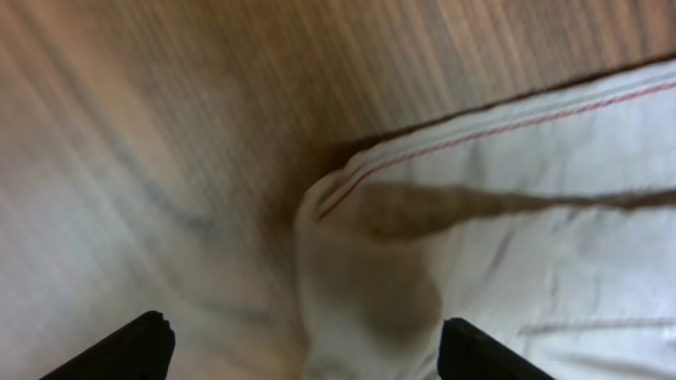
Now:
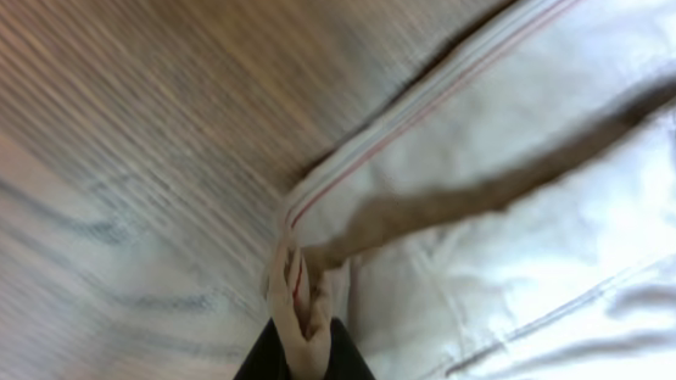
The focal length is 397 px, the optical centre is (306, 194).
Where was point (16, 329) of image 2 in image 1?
[81, 295]
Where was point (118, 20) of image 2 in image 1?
[288, 51]
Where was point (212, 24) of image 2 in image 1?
[366, 79]
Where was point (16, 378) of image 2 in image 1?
[60, 342]
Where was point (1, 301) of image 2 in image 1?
[80, 264]
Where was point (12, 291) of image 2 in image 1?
[94, 258]
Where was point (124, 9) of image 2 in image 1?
[297, 44]
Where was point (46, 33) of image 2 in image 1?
[223, 44]
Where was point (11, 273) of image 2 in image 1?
[100, 241]
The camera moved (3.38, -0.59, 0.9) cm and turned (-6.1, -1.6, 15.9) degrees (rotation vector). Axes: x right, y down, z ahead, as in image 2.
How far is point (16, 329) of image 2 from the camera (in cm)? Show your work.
In image 1: (81, 295)
Lens distortion: small
Without the rotation = (81, 295) rotated by (6.1, 1.6, -15.9) degrees = (130, 304)
Disparity in x = 130 − 16 = 114 px
Pixels from centre = 130 − 306 = -176 px
Depth = (focal length × move right − pixels from centre × move ahead) ÷ disparity = (397 × 3.38 − (-176) × 0.9) ÷ 114 = (1341.86 − (-158.4)) ÷ 114 = 1500.26 ÷ 114 = 13.2 cm
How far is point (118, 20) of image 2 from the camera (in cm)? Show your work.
In image 1: (288, 51)
Lens distortion: small
Without the rotation = (288, 51) rotated by (6.1, 1.6, -15.9) degrees = (252, 12)
Disparity in x = 252 − 118 = 134 px
Pixels from centre = 252 − 306 = -54 px
Depth = (focal length × move right − pixels from centre × move ahead) ÷ disparity = (397 × 3.38 − (-54) × 0.9) ÷ 134 = (1341.86 − (-48.6)) ÷ 134 = 1390.46 ÷ 134 = 10.4 cm
